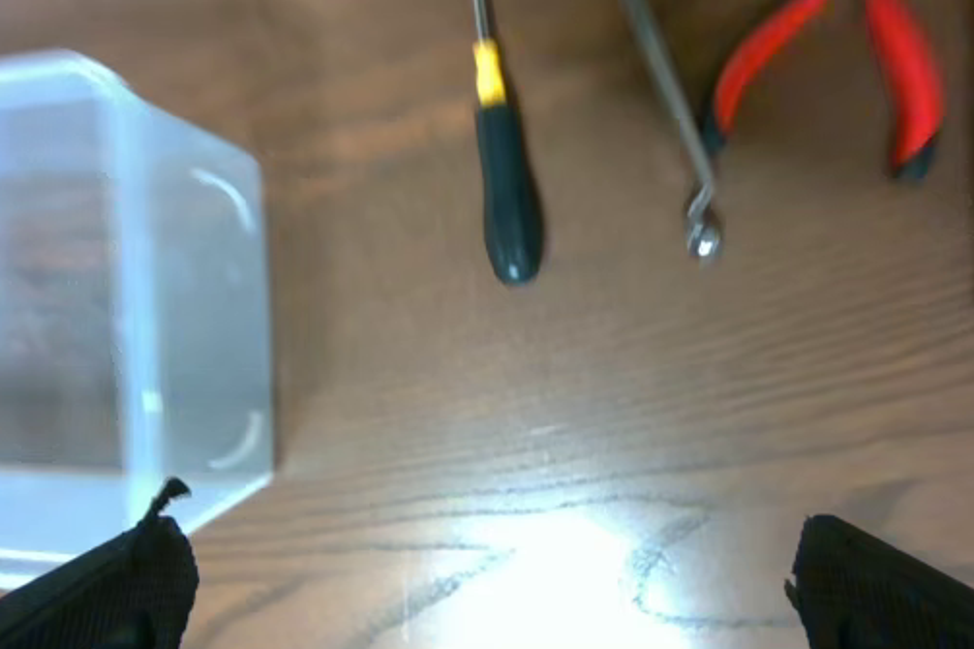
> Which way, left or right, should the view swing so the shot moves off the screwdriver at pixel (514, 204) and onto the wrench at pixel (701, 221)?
Right.
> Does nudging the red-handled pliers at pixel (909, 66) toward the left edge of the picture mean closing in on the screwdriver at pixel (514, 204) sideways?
Yes.
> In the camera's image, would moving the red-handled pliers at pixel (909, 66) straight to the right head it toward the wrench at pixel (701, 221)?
No.
